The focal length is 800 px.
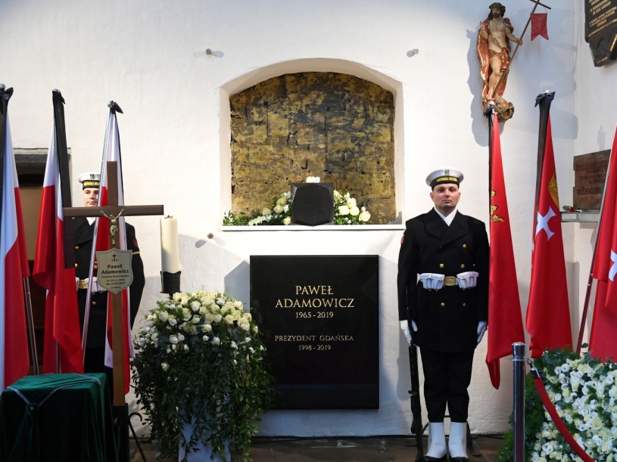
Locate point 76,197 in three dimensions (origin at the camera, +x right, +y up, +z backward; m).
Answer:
(-1.49, 0.21, -5.16)

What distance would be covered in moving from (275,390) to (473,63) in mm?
2444

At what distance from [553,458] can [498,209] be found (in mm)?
1512

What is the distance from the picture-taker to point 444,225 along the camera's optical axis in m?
4.67

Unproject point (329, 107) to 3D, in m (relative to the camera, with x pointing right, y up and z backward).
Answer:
(0.15, 0.87, -5.65)

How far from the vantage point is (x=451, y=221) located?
4.69 metres

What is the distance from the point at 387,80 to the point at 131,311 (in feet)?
7.25

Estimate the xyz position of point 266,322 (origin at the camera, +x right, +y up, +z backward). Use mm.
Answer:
(-272, -588, -5160)

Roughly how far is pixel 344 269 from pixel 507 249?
3.54 feet

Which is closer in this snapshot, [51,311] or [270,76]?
[51,311]

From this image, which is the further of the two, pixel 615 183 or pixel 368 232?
pixel 368 232

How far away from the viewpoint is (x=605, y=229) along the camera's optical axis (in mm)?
4175

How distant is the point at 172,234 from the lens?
15.3 feet

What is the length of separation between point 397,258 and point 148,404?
5.90 feet

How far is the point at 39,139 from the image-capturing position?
5128mm

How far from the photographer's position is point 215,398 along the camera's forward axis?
4.51m

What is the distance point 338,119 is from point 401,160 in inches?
24.7

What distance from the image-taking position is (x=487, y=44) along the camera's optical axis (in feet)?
16.6

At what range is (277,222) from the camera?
5.37 meters

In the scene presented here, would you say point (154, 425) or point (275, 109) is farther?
point (275, 109)

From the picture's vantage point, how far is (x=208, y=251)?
17.0 ft
